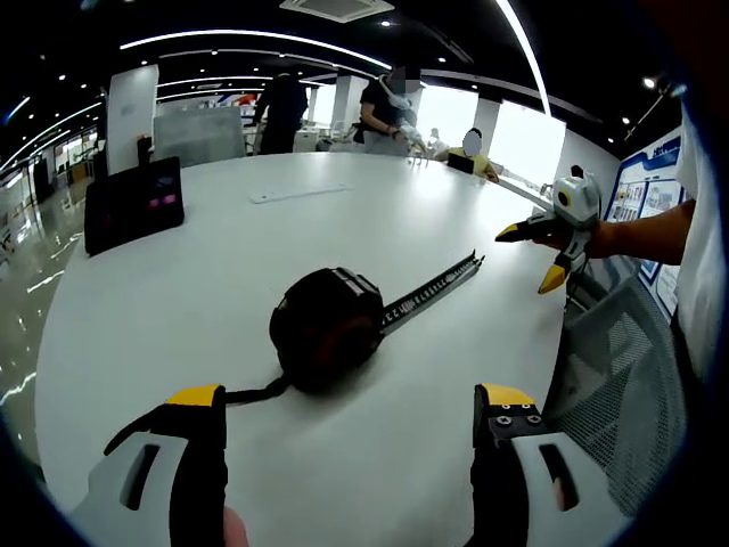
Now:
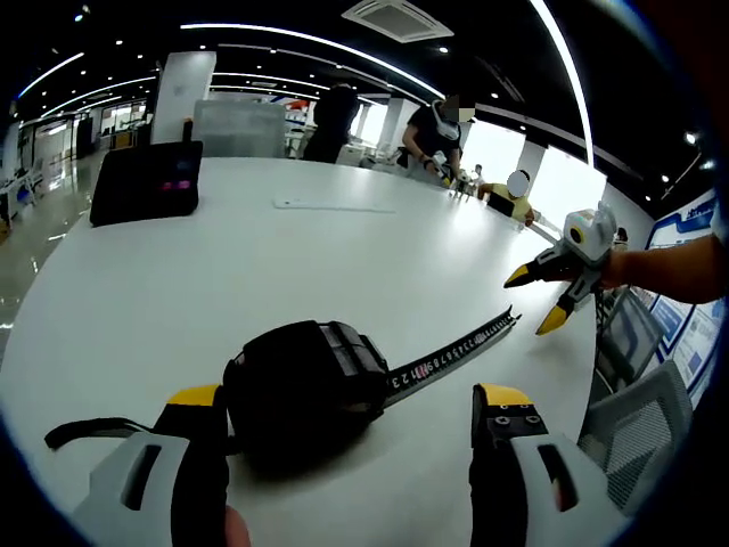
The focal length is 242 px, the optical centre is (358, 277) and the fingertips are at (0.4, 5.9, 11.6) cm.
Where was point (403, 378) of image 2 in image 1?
[394, 313]
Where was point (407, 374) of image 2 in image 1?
[396, 309]
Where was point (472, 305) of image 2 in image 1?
[441, 254]
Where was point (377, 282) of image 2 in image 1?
[358, 248]
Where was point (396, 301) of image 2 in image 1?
[376, 260]
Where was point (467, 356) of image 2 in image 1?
[441, 292]
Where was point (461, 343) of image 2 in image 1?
[435, 282]
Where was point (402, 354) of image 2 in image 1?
[390, 296]
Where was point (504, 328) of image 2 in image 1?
[470, 268]
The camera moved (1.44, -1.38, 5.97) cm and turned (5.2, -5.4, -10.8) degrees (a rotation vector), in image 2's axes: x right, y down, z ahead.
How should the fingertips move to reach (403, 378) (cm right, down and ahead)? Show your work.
In image 1: (394, 313)
Lens distortion: too large to triangulate
Depth by eye ≈ 18.3 cm
Right of the camera ≈ 3.7 cm
Down from the camera ≈ 8.3 cm
From the fingertips = (right, down, depth) - fingertips = (3.7, 8.3, 18.3) - (0.4, 5.9, 11.6) = (3.3, 2.4, 6.7) cm
If I closed now, would that point be between the fingertips? no
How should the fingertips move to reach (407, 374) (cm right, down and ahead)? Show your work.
In image 1: (396, 309)
Lens distortion: too large to triangulate
Depth by eye ≈ 18.6 cm
Right of the camera ≈ 4.1 cm
Down from the camera ≈ 8.0 cm
From the fingertips = (right, down, depth) - fingertips = (4.1, 8.0, 18.6) - (0.4, 5.9, 11.6) = (3.7, 2.1, 7.0) cm
If I closed now, would that point be between the fingertips? no
